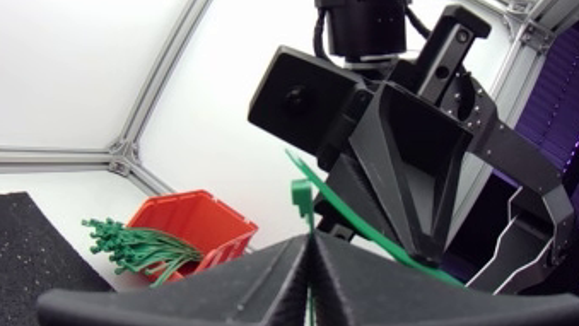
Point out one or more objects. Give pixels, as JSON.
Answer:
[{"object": "cable tie", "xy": [299, 188]}]

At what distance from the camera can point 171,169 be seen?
931mm

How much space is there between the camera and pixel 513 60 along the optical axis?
672 millimetres

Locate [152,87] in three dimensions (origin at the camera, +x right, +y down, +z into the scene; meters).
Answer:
(-0.341, -0.182, 0.909)

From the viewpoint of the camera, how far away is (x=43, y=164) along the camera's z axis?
69.7cm

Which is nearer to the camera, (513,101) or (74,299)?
(74,299)

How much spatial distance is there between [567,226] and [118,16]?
870mm

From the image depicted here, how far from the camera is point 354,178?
156 mm

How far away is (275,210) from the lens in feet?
2.82

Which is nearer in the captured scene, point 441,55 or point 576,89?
point 441,55

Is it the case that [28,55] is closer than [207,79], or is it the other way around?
[28,55]

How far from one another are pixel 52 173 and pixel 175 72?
0.39m

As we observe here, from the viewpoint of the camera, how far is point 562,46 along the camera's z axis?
2.14 m

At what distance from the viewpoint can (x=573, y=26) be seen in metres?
2.10

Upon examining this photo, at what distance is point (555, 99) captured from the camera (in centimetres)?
217.4

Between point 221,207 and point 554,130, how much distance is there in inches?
95.27

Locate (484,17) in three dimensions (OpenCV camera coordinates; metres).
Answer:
(0.418, -0.309, 0.716)

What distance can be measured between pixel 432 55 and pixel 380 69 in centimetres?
8.8
